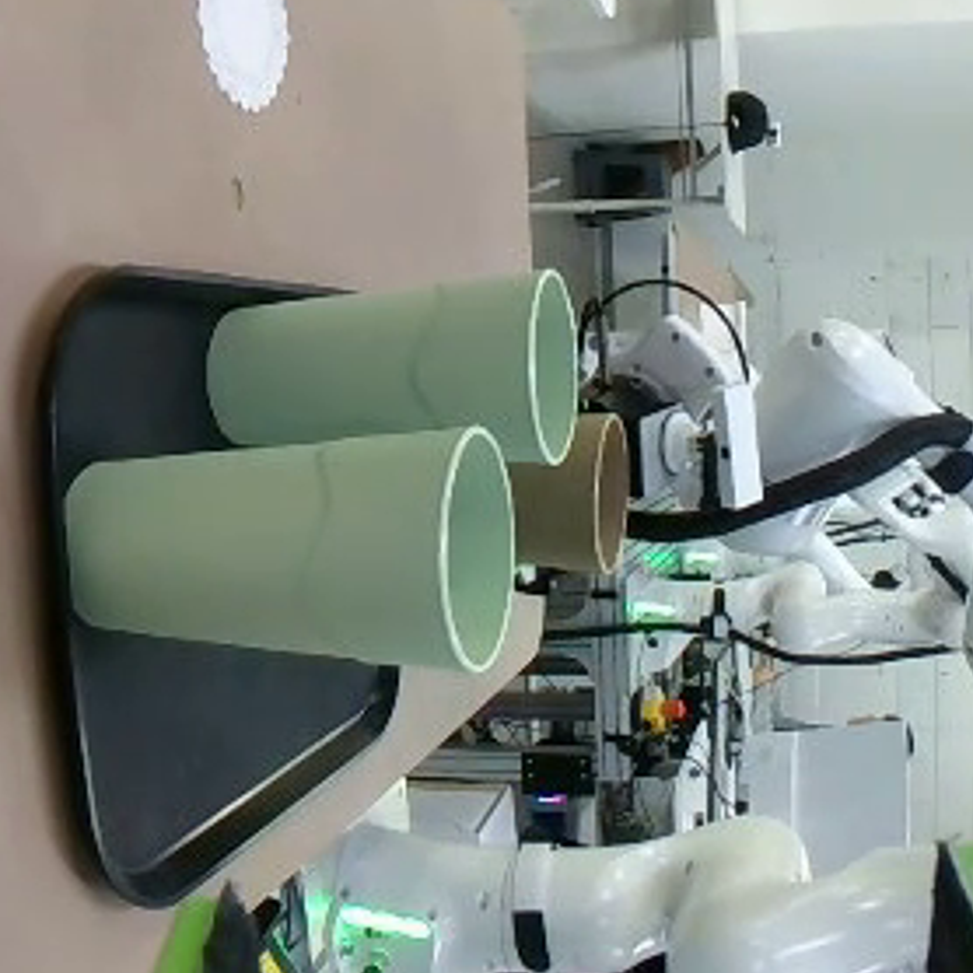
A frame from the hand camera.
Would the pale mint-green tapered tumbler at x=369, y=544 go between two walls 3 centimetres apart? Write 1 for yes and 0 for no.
0

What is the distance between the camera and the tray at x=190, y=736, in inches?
21.0 inches

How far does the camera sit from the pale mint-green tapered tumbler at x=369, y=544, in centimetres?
40.7 centimetres

